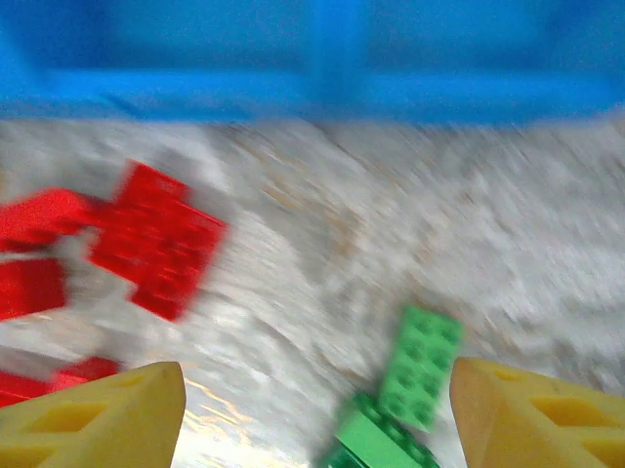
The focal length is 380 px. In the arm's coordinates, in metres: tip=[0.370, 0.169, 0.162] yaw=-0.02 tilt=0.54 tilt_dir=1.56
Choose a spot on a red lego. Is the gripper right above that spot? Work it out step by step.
Red lego: at (31, 283)
Spot straight below the gripper: (318, 313)
Offset right in the picture ≈ -0.158 m
Offset up in the picture ≈ 0.022 m
Picture right, in the arm's axes = (cos(yaw), sin(yaw)) = (cos(-0.02), sin(-0.02)) = (1.000, -0.020)
Picture up, in the arm's axes = (-sin(yaw), cos(yaw)) = (0.020, 1.000)
Move = offset right × picture right + offset up × picture up = -0.158 × (1.000, -0.020) + 0.022 × (0.020, 1.000) = (-0.158, 0.025) m
New position = tip + move = (0.370, 0.169) + (-0.158, 0.025) = (0.212, 0.194) m
Length of the move = √((-0.158)² + 0.025²) = 0.160 m
Lined up (within 0.02 m)? 0.160 ≥ 0.02, so no
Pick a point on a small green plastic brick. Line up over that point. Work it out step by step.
Small green plastic brick: at (431, 336)
Spot straight below the gripper: (318, 313)
Offset right in the picture ≈ 0.065 m
Offset up in the picture ≈ -0.014 m
Picture right, in the arm's axes = (cos(yaw), sin(yaw)) = (cos(-0.02), sin(-0.02)) = (1.000, -0.020)
Picture up, in the arm's axes = (-sin(yaw), cos(yaw)) = (0.020, 1.000)
Move = offset right × picture right + offset up × picture up = 0.065 × (1.000, -0.020) + (-0.014) × (0.020, 1.000) = (0.065, -0.015) m
New position = tip + move = (0.370, 0.169) + (0.065, -0.015) = (0.435, 0.154) m
Length of the move = √(0.065² + (-0.015)²) = 0.067 m
Lined up already (within 0.02 m)? 0.067 ≥ 0.02, so no
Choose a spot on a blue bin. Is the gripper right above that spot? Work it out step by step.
Blue bin: at (417, 60)
Spot straight below the gripper: (318, 313)
Offset right in the picture ≈ 0.066 m
Offset up in the picture ≈ 0.158 m
Picture right, in the arm's axes = (cos(yaw), sin(yaw)) = (cos(-0.02), sin(-0.02)) = (1.000, -0.020)
Picture up, in the arm's axes = (-sin(yaw), cos(yaw)) = (0.020, 1.000)
Move = offset right × picture right + offset up × picture up = 0.066 × (1.000, -0.020) + 0.158 × (0.020, 1.000) = (0.069, 0.157) m
New position = tip + move = (0.370, 0.169) + (0.069, 0.157) = (0.439, 0.326) m
Length of the move = √(0.069² + 0.157²) = 0.171 m
Lined up (within 0.02 m)? 0.171 ≥ 0.02, so no
